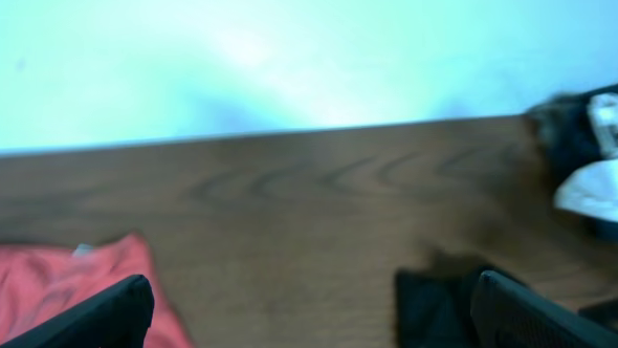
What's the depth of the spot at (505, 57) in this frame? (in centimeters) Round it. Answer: approx. 51 cm
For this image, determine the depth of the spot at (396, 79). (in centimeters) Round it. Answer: approx. 52 cm
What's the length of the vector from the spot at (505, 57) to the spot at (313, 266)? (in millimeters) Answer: approx. 429 mm
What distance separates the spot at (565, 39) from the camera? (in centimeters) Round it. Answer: approx. 50 cm
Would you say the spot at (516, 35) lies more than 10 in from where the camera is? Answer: yes
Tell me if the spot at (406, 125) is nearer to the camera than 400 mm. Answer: no
